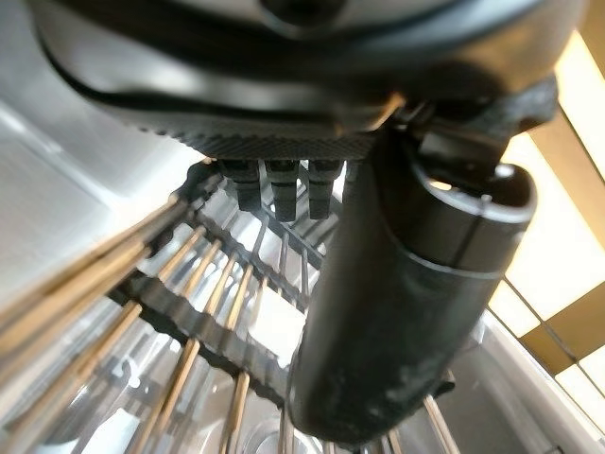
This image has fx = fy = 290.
Taking depth into account, the point at x=136, y=38 and the point at x=332, y=17 are 2.9 cm apart.
The image puts the point at x=461, y=188 at a depth of 5.5 cm.
Seen from the camera, the point at x=319, y=346 lies at a depth of 7.2 cm.
